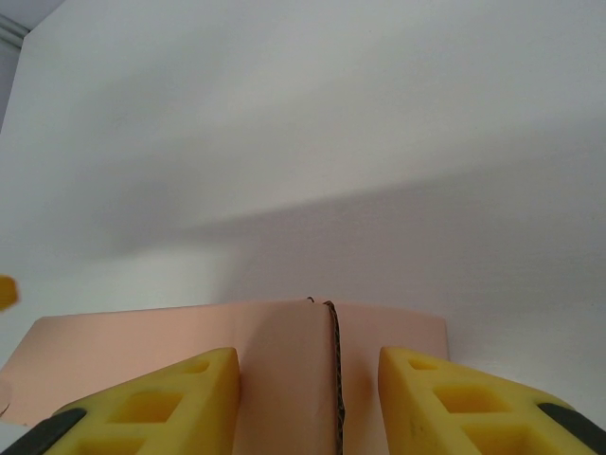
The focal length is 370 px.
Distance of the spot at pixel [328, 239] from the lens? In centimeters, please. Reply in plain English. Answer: Along the camera's viewing axis, the spot at pixel [328, 239] is 20.9cm out.
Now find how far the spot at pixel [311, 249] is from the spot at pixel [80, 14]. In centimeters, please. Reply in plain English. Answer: The straight-line distance between the spot at pixel [80, 14] and the spot at pixel [311, 249] is 54.7cm.
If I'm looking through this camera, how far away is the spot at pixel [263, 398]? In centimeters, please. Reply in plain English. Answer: The camera sees the spot at pixel [263, 398] at a depth of 8.8cm.
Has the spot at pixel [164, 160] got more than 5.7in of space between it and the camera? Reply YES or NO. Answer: YES
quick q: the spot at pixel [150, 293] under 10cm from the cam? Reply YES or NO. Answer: NO
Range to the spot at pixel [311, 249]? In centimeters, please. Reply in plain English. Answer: Seen from the camera, the spot at pixel [311, 249] lies at a depth of 21.3cm.
